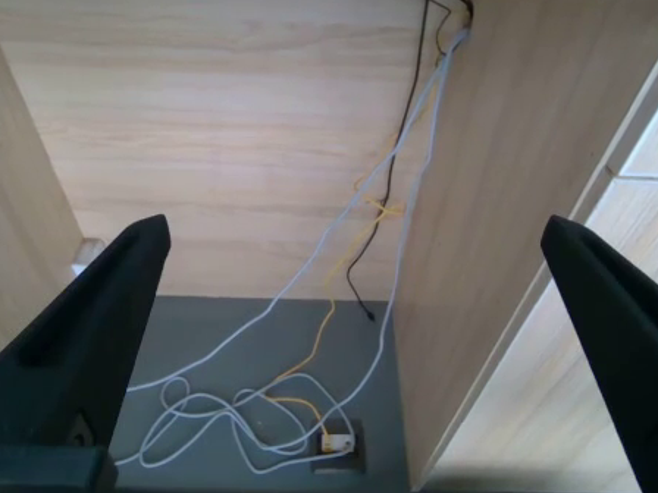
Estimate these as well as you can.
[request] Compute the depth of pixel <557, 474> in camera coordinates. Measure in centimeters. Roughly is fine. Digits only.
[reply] 83
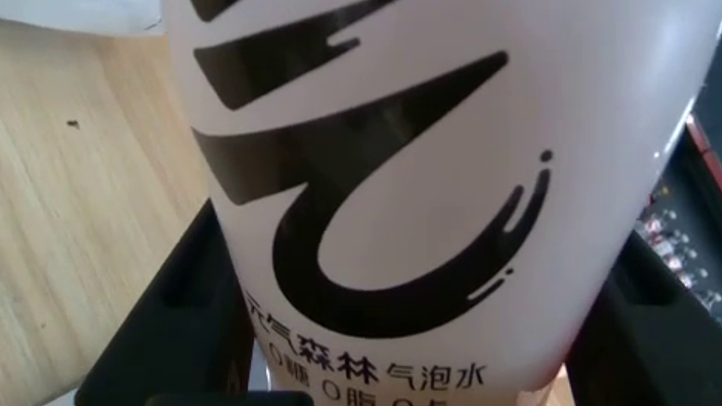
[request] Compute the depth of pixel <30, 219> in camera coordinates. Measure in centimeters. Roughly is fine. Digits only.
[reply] 20
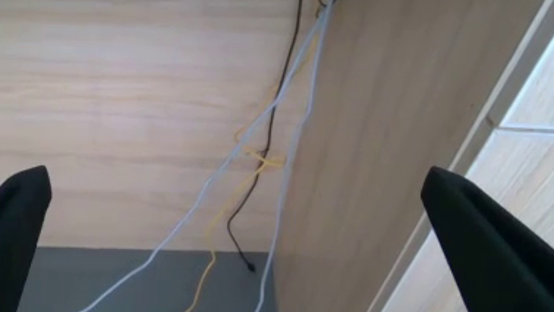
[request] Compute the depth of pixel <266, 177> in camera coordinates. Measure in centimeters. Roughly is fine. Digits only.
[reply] 107
